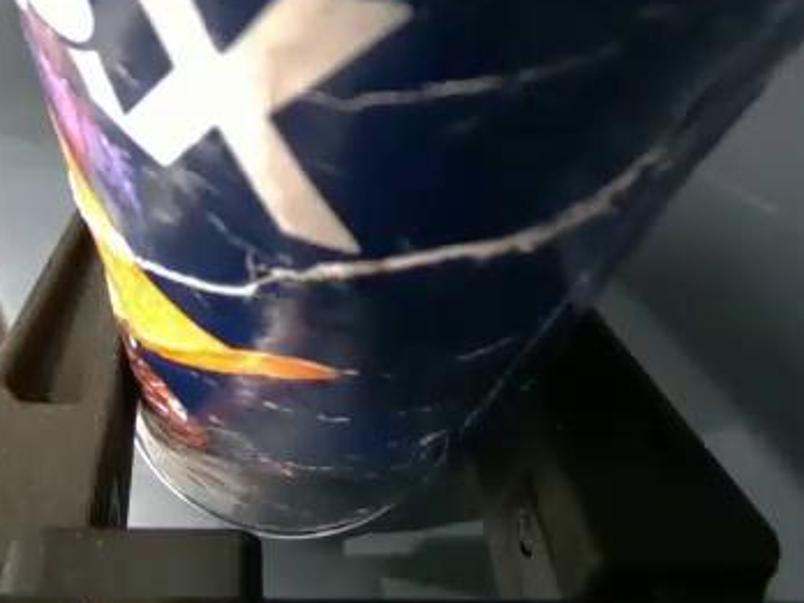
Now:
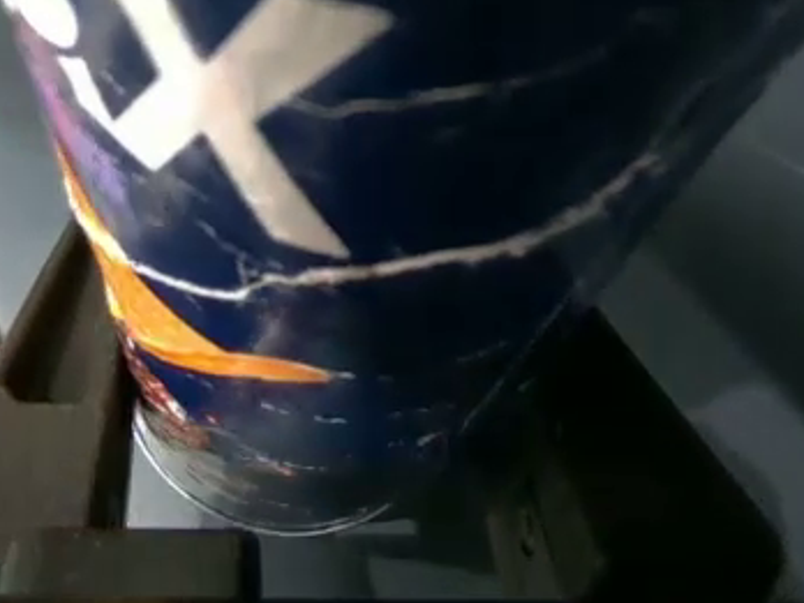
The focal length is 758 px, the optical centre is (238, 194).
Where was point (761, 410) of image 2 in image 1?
[698, 407]
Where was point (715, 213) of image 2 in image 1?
[662, 229]
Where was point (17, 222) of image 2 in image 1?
[21, 228]
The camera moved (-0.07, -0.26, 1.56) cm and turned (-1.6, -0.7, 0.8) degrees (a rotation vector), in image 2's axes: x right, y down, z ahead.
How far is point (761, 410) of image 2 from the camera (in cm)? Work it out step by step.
In image 1: (698, 407)
Lens distortion: small
With the camera's turn undone = (698, 407) rotated by (1.6, 0.7, -0.8) degrees = (710, 379)
Disparity in x = 710 - 761 = -51 px
Pixels from centre = 710 - 238 = 472 px
Depth = (focal length * move right - pixels from centre * move ahead) / disparity = (758 * (-0.07) - 472 * 1.56) / (-51) = (-53.06 - 736.32) / (-51) = -789.38 / (-51) = 15.5 cm
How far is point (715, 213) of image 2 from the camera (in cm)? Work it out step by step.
In image 1: (662, 229)
Lens distortion: small
With the camera's turn undone = (662, 229) rotated by (1.6, 0.7, -0.8) degrees = (674, 202)
Disparity in x = 674 - 715 = -41 px
Pixels from centre = 674 - 238 = 436 px
Depth = (focal length * move right - pixels from centre * move ahead) / disparity = (758 * (-0.07) - 436 * 1.56) / (-41) = (-53.06 - 680.16) / (-41) = -733.22 / (-41) = 17.9 cm
